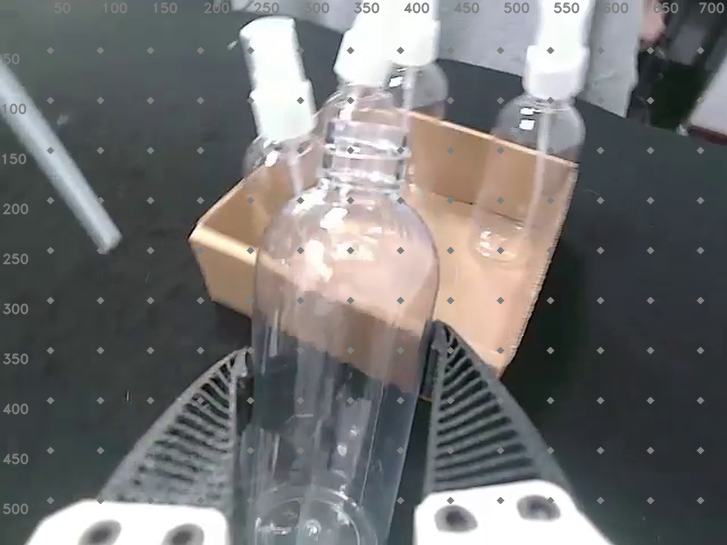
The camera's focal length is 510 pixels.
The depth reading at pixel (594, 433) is 9.2 in.
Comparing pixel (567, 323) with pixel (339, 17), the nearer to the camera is pixel (567, 323).
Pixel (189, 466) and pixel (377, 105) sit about 7.8 in from each other.
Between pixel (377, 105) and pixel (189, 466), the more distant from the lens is pixel (377, 105).
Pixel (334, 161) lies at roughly 4.3 in from the camera.
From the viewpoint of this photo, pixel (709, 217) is 12.7 in away.
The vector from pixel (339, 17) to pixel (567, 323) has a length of 17.3 in.
